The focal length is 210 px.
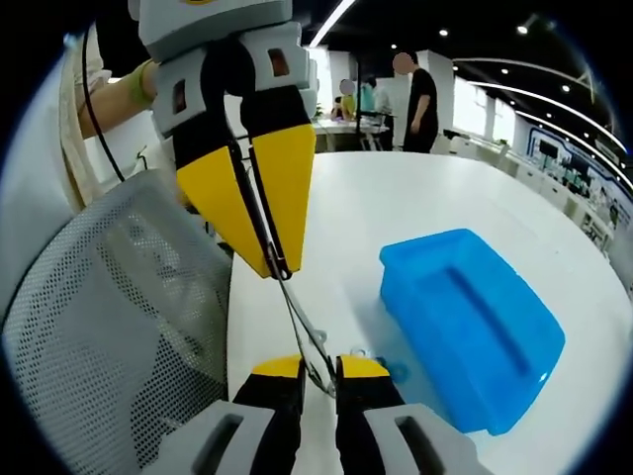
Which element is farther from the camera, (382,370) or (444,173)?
(444,173)

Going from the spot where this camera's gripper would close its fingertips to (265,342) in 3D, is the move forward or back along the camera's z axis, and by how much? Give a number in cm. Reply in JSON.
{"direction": "forward", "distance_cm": 3.4}

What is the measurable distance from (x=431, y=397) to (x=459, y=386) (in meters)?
0.035

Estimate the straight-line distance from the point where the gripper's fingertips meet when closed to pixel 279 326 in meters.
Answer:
0.062

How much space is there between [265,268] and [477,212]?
1.429ft

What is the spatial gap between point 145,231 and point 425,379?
277 mm

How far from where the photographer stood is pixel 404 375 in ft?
0.426

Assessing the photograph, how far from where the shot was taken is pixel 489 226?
0.287m

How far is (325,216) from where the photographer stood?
317 millimetres

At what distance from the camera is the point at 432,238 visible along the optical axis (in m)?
0.176

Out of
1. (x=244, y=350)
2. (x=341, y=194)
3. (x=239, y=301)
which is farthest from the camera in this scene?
(x=341, y=194)

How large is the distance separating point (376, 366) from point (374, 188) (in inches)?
15.00

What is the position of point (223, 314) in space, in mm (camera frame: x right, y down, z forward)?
(-102, 64, 199)

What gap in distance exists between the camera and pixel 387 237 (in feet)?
0.875

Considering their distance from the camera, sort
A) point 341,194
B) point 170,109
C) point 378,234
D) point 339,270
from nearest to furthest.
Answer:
point 170,109
point 339,270
point 378,234
point 341,194

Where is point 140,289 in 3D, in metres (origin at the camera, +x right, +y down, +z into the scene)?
(-0.159, 0.032, 0.134)

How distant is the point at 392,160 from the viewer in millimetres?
603

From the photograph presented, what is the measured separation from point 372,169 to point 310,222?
1.014 feet

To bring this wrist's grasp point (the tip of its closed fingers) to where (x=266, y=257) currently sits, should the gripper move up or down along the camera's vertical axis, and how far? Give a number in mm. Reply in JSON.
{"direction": "up", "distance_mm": 61}

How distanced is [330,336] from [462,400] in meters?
0.116

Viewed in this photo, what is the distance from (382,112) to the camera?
147.8cm

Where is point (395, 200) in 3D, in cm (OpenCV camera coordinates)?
(13.9, -9.8, 35.7)

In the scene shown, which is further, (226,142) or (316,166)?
(316,166)

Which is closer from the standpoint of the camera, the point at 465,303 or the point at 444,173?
the point at 465,303

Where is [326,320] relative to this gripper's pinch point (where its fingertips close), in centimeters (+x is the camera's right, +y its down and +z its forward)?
(0.2, -0.4, 5.1)

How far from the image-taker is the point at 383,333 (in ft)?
0.530

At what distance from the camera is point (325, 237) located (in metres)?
0.275
